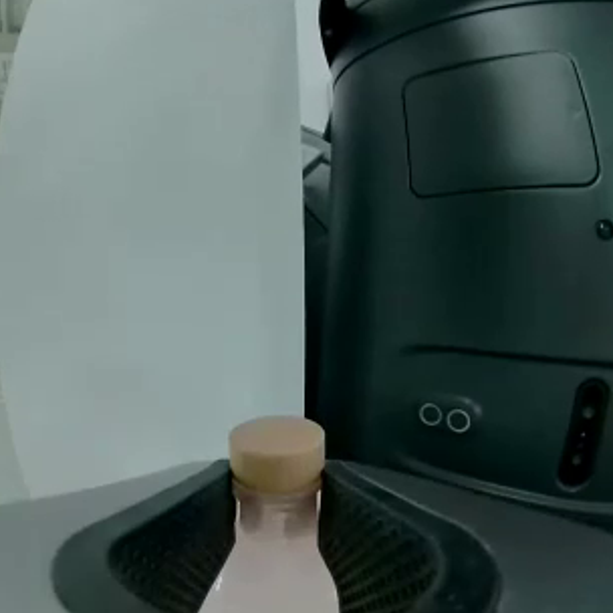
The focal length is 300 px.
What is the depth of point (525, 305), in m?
0.198
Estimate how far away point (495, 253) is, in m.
0.209
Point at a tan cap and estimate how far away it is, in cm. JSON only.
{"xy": [277, 454], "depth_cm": 8.8}
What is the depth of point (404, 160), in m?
0.250
